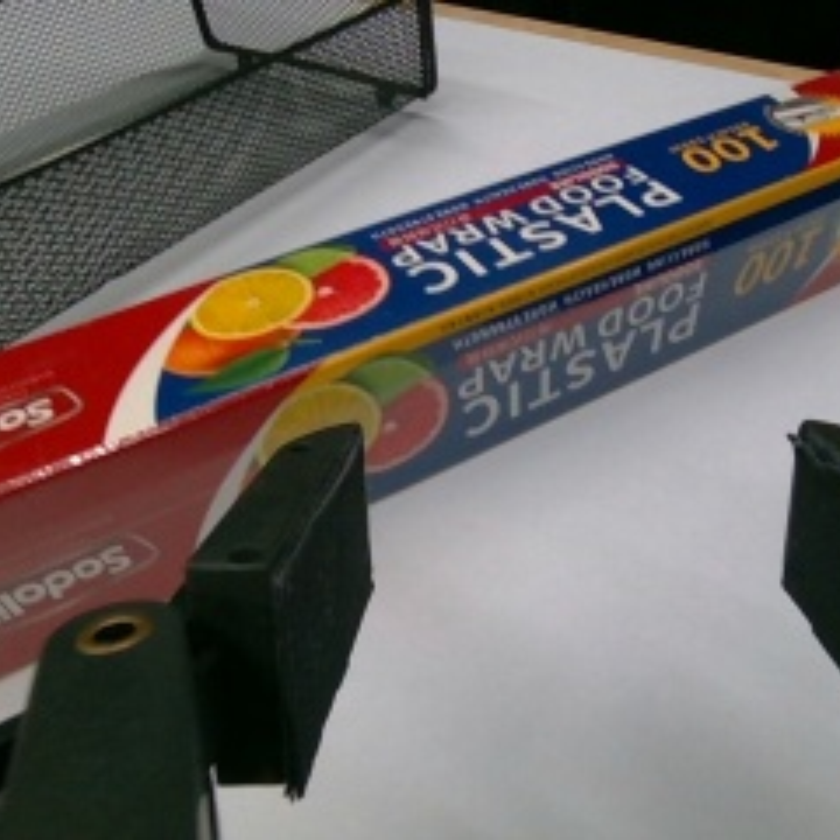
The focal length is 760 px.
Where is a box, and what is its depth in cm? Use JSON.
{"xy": [1, 495], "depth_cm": 15.3}
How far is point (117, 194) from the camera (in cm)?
26.6
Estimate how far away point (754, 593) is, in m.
0.19
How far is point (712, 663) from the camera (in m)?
0.18
